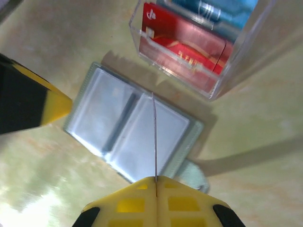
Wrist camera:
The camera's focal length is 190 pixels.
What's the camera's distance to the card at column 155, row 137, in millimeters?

I'd estimate 200 mm.

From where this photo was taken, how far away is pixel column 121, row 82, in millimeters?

219 mm or so.

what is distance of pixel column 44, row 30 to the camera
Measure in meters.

Approximately 0.277 m.

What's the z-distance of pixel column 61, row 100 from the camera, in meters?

Depth: 0.178 m.

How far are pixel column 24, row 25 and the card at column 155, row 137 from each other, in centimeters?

28.1 cm or so.

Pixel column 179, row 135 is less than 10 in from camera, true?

yes

